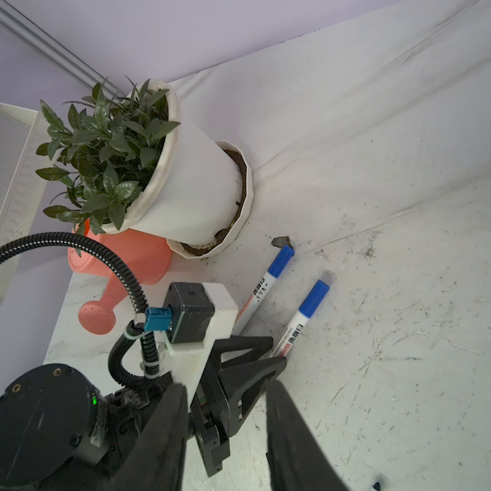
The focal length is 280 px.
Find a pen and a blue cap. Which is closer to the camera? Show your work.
Pen: at (282, 258), depth ≈ 29.7 cm
Blue cap: at (321, 289), depth ≈ 26.4 cm
Depths: 26.4 < 29.7
Answer: blue cap
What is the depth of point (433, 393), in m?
0.205
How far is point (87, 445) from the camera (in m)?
0.158
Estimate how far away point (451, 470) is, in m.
0.190
